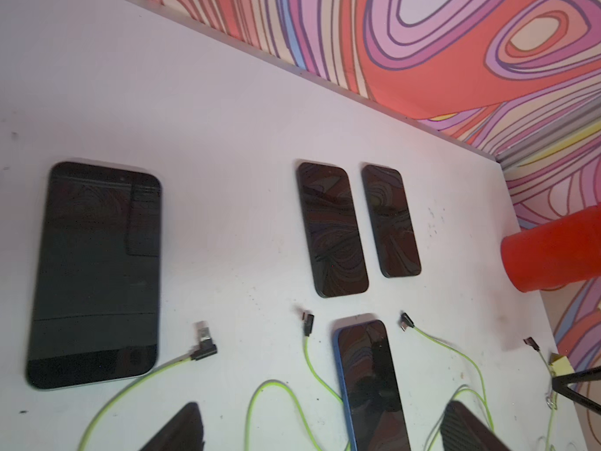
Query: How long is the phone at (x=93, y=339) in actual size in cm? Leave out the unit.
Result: 14.6
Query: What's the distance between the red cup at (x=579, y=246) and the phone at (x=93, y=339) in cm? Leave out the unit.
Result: 61.3
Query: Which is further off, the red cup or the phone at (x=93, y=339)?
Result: red cup
